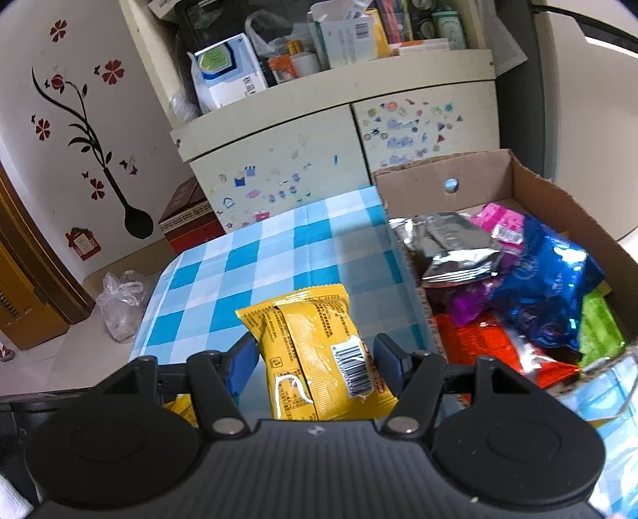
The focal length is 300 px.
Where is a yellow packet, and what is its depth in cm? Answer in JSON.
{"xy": [322, 373], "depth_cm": 11.8}
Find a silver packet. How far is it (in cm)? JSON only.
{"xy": [450, 251], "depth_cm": 18.2}
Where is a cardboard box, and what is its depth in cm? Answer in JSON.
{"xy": [410, 190], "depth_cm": 32.1}
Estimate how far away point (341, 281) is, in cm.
31.9
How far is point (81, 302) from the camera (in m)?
1.003
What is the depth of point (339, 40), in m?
0.320
